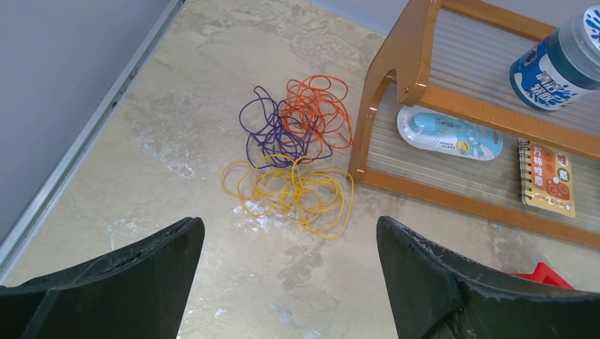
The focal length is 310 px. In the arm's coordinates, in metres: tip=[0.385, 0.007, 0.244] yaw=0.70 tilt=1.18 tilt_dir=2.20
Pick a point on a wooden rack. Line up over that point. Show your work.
Wooden rack: at (455, 42)
Going straight down, the gripper lands at: (263, 257)
Error right in the picture ≈ 0.178 m
Error up in the picture ≈ 0.207 m
Picture right, in the arm's axes = (cos(yaw), sin(yaw)) = (cos(0.70), sin(0.70)) = (0.765, 0.644)
Picture up, in the arm's axes = (-sin(yaw), cos(yaw)) = (-0.644, 0.765)
Move = error right × picture right + error up × picture up = 0.178 × (0.765, 0.644) + 0.207 × (-0.644, 0.765) = (0.003, 0.273) m
New position = tip + move = (0.385, 0.007) + (0.003, 0.273) = (0.388, 0.280) m
Distance to move = √(0.003² + 0.273²) = 0.273 m
Lined up already (within 0.02 m)? 0.273 ≥ 0.02, so no
